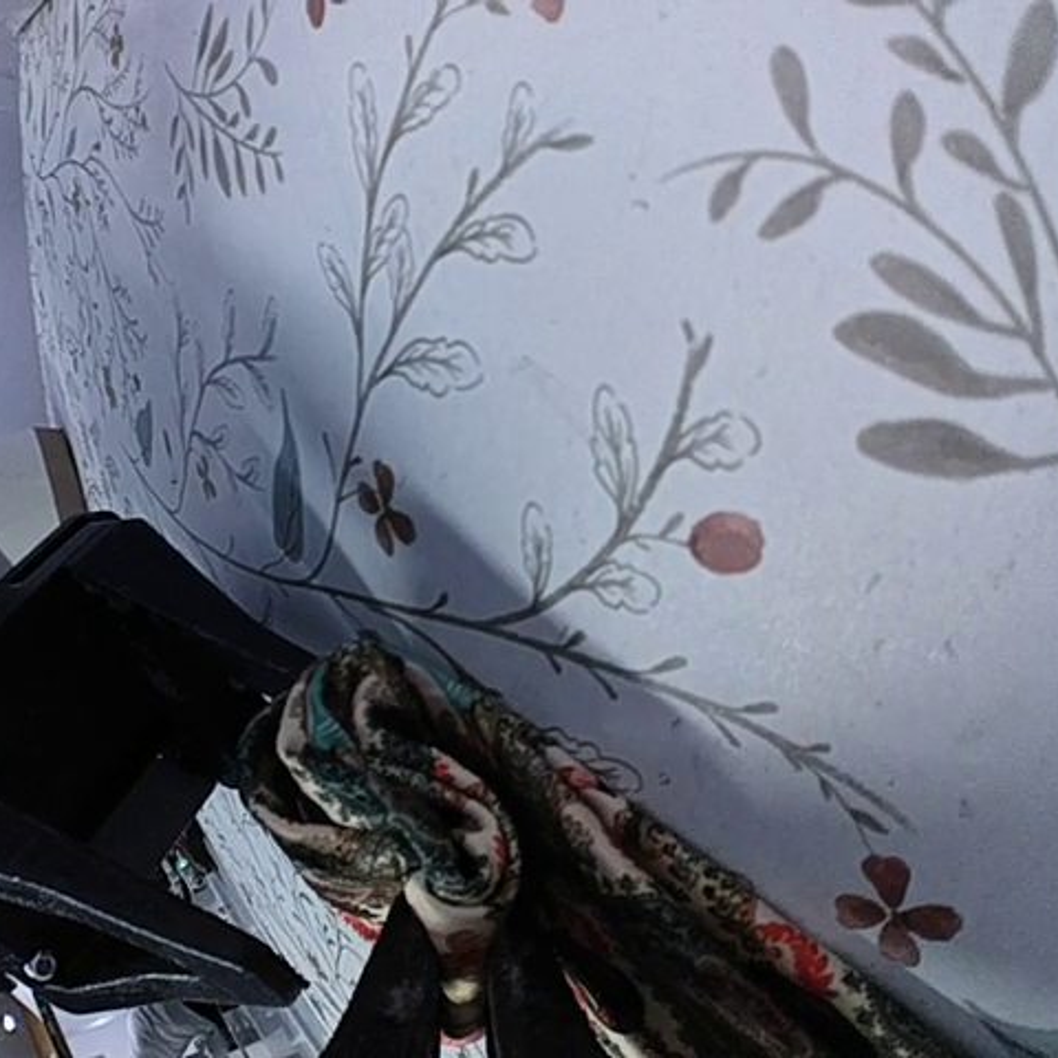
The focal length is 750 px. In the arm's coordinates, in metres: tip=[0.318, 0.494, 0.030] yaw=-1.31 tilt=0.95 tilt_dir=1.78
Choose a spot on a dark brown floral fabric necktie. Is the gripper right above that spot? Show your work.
Dark brown floral fabric necktie: pixel (395, 776)
Spot straight below the gripper: (461, 908)
Gap right in the image ≈ -0.004 m
Gap up in the image ≈ 0.025 m
Image right, in the arm's axes = (cos(yaw), sin(yaw)) = (cos(-1.31), sin(-1.31)) = (0.258, -0.966)
Image up, in the arm's axes = (-sin(yaw), cos(yaw)) = (0.966, 0.258)
Move = gap right × image right + gap up × image up = -0.004 × (0.258, -0.966) + 0.025 × (0.966, 0.258) = (0.023, 0.010) m
Target = tip + move = (0.318, 0.494) + (0.023, 0.010) = (0.341, 0.504) m
Length of the move = √(0.023² + 0.010²) = 0.025 m
Lined up (within 0.02 m)? 0.025 ≥ 0.02, so no
